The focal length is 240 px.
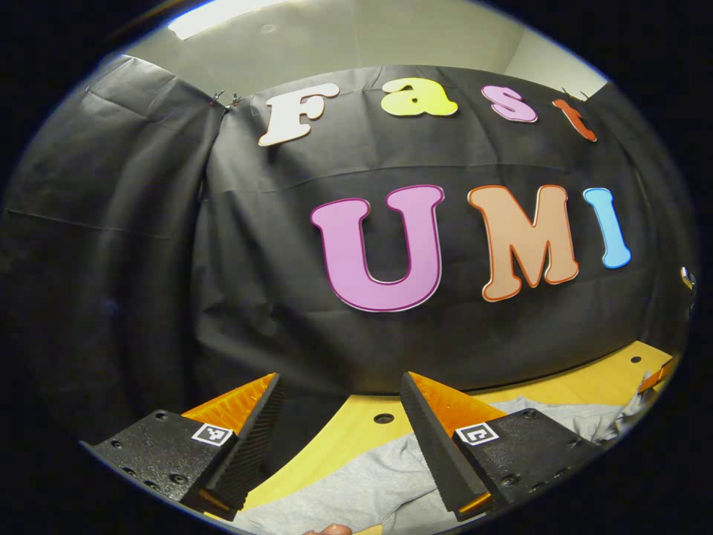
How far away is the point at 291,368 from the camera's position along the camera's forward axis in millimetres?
592

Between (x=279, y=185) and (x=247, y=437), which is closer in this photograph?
(x=247, y=437)

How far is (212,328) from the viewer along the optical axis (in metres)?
0.558

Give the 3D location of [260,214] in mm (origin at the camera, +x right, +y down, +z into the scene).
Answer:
(-261, -166, 596)

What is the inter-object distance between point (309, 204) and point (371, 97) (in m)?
0.467

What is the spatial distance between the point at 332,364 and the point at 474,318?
0.394 meters

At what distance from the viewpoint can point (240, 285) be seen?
0.582 metres

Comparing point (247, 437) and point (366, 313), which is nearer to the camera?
point (247, 437)

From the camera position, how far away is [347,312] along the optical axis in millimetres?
568

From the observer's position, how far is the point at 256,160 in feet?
2.026

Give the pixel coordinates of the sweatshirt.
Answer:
[374, 475]

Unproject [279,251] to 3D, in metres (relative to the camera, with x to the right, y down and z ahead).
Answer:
(-0.198, -0.047, 0.589)

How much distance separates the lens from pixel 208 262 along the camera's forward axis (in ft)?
1.892

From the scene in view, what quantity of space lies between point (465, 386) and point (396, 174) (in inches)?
26.46

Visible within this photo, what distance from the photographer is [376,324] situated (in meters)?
0.559

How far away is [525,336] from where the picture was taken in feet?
1.612

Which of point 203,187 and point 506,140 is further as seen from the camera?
point 203,187

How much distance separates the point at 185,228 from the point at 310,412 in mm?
710
